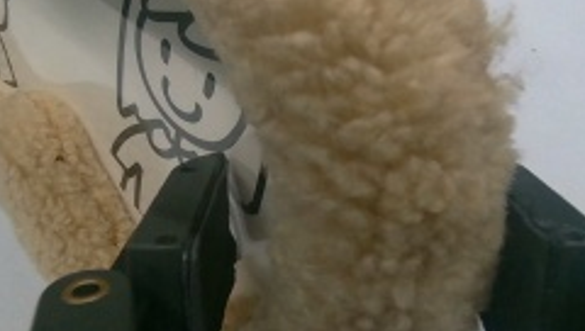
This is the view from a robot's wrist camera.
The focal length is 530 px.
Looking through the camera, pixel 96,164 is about 12 cm away.
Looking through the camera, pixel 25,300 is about 15 cm away.
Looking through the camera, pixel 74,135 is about 12 cm away.
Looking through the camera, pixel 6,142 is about 11 cm away.
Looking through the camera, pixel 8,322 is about 14 cm away.
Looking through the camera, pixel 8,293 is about 15 cm away.
